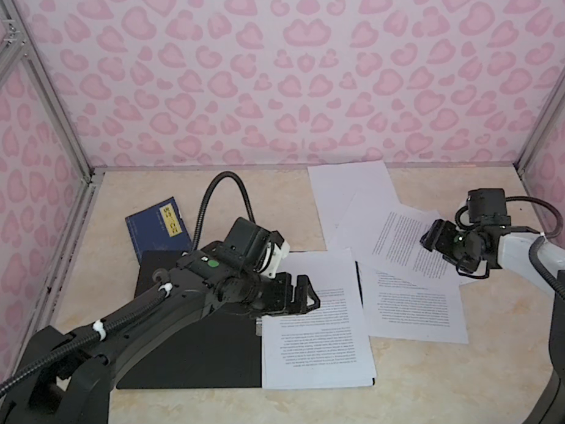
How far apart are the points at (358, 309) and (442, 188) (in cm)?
44.0
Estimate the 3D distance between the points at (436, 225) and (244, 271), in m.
0.429
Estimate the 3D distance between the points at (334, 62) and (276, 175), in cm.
33.2
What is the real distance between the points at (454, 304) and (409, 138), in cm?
45.4
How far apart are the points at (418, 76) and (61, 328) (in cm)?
96.2
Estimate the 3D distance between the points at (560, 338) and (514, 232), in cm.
21.8
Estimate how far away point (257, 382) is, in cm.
86.3
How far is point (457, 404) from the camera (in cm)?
84.7
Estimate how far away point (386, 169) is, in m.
1.230
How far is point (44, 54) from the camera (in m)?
1.005
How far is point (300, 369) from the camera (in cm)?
88.6
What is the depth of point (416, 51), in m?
1.018
